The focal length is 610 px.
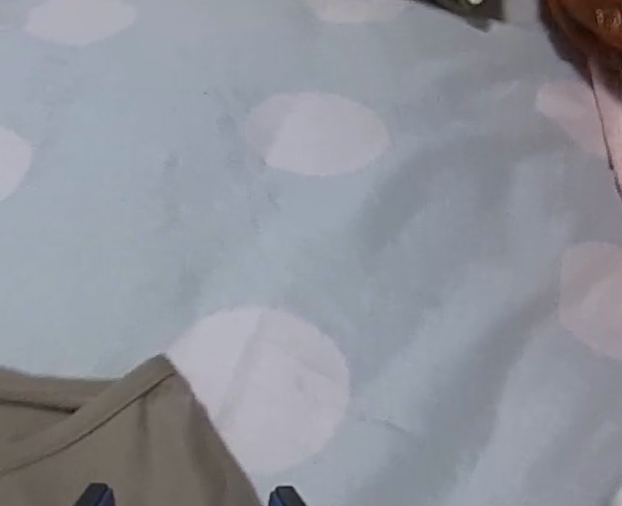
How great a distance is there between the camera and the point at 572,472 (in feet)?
0.735

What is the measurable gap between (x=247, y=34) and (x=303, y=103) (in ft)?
0.245

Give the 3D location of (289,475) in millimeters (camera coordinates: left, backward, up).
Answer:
(6, -207, -77)

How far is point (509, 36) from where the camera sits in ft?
1.385

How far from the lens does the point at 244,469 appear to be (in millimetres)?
205

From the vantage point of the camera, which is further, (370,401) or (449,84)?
(449,84)

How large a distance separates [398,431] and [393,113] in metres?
0.185

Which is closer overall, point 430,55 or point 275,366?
point 275,366

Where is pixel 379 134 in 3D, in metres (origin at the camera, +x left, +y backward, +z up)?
(-0.038, -0.326, 0.063)

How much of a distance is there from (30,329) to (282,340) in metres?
0.101

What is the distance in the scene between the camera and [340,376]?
234mm

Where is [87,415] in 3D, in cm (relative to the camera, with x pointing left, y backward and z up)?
(7.4, -19.1, -5.3)

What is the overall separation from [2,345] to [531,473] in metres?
0.215

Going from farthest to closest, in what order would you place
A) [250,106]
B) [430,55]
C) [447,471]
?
1. [430,55]
2. [250,106]
3. [447,471]

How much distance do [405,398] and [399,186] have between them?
0.372 feet

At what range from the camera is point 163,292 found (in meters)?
0.245

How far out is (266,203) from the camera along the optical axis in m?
0.282

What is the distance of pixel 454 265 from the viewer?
0.278 m

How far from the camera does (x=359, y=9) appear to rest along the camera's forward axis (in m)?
0.409

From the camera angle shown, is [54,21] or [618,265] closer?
[618,265]

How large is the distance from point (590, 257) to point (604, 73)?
165 mm

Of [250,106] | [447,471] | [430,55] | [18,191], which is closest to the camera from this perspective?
[447,471]

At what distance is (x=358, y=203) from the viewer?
0.958ft
